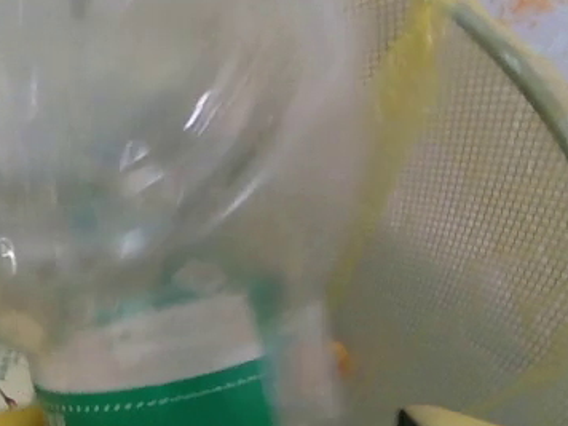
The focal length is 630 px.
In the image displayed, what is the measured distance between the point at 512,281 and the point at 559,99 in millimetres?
66

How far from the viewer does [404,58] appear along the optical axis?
249mm

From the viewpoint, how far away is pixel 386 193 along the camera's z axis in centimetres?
28.3

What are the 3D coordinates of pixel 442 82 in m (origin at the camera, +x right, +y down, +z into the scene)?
(0.060, -0.050, 0.245)

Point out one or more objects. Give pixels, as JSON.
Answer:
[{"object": "clear green-labelled bottle", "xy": [110, 144]}]

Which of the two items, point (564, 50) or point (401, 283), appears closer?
point (401, 283)

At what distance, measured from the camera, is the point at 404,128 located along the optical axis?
264mm

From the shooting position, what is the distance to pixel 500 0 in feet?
1.361

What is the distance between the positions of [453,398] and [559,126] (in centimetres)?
10.8

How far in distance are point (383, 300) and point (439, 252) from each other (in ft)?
0.160

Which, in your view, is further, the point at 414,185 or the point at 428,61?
the point at 414,185

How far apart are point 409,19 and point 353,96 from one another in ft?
0.128

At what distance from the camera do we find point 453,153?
0.833 ft

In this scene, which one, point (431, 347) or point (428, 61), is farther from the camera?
point (431, 347)

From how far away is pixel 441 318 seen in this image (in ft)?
0.884

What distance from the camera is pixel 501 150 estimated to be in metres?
0.240

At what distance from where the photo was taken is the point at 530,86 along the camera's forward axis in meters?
0.228

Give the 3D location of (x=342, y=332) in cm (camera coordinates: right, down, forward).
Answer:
(3.0, 6.3, 33.5)
